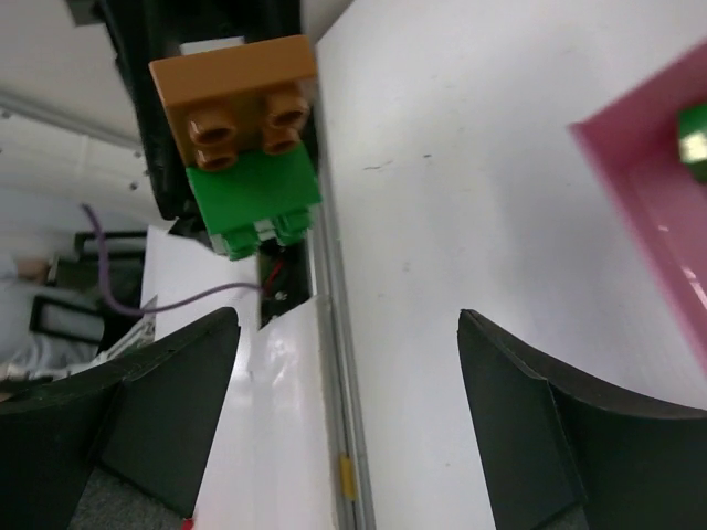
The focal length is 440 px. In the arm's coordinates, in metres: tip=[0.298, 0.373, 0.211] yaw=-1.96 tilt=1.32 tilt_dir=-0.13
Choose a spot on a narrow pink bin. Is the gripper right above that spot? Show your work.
Narrow pink bin: pixel (626, 142)
Going straight down, the gripper lands at: (568, 363)
Offset right in the picture ≈ 0.066 m
Offset up in the picture ≈ 0.116 m
Picture right, in the arm's axes = (cos(yaw), sin(yaw)) = (cos(-1.96), sin(-1.96)) = (-0.379, -0.925)
Picture up, in the arm's axes = (-sin(yaw), cos(yaw)) = (0.925, -0.379)
Move = offset right × picture right + offset up × picture up = 0.066 × (-0.379, -0.925) + 0.116 × (0.925, -0.379) = (0.082, -0.105) m
New position = tip + move = (0.298, 0.373) + (0.082, -0.105) = (0.380, 0.268) m
Distance to move = √(0.082² + (-0.105)²) = 0.133 m
Lined up (within 0.02 m)? 0.133 ≥ 0.02, so no
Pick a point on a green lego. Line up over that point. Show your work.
Green lego: pixel (259, 199)
Going straight down, the gripper lands at: (568, 363)
Offset right in the picture ≈ 0.022 m (measured in the arm's xy plane; from this camera angle, the point appears left of the landing spot)
Offset up in the picture ≈ 0.019 m
Picture right, in the arm's axes = (cos(yaw), sin(yaw)) = (cos(-1.96), sin(-1.96)) = (-0.379, -0.925)
Picture up, in the arm's axes = (-sin(yaw), cos(yaw)) = (0.925, -0.379)
Move = offset right × picture right + offset up × picture up = 0.022 × (-0.379, -0.925) + 0.019 × (0.925, -0.379) = (0.009, -0.028) m
New position = tip + move = (0.298, 0.373) + (0.009, -0.028) = (0.307, 0.345) m
Distance to move = √(0.009² + (-0.028)²) = 0.029 m
Lined up before the move (within 0.02 m)? 0.029 ≥ 0.02, so no
